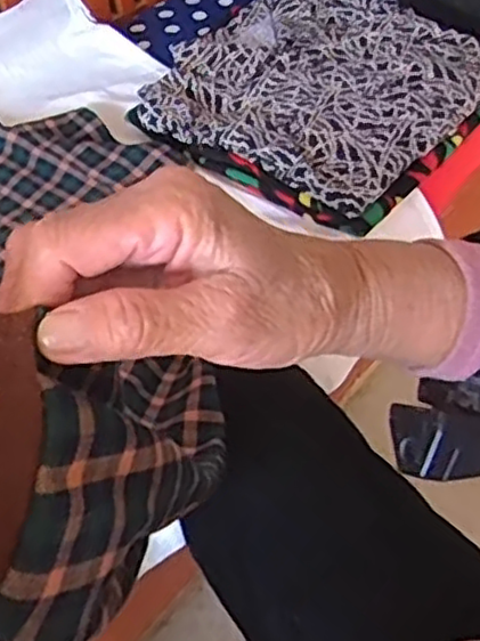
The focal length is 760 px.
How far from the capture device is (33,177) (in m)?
0.754

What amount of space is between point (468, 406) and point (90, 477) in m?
0.165

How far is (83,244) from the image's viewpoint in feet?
0.777

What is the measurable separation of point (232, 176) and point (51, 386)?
0.559 m

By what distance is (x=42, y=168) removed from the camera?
2.483 feet

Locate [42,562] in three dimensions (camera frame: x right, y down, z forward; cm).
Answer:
(-6.0, 7.2, 24.0)

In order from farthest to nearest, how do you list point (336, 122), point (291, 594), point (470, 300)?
point (336, 122) > point (291, 594) > point (470, 300)

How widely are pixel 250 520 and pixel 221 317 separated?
0.298 m

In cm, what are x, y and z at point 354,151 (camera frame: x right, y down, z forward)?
(11.2, -16.9, 73.6)

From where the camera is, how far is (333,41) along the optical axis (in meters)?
0.865

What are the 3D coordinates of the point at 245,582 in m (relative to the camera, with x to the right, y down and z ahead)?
(0.003, 0.166, 0.522)

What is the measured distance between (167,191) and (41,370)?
0.227ft

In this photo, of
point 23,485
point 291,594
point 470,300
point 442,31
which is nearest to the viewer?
point 23,485

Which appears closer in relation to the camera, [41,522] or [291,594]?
[41,522]

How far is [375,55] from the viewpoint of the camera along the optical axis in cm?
83.2

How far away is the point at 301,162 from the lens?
0.732 meters

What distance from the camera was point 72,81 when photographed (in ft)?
2.898

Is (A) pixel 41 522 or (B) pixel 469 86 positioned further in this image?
(B) pixel 469 86

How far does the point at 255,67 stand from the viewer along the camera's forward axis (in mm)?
839

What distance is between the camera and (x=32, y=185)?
750 millimetres

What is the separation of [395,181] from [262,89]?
0.203 metres

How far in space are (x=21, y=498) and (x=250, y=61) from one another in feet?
2.329

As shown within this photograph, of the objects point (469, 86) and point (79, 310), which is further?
point (469, 86)
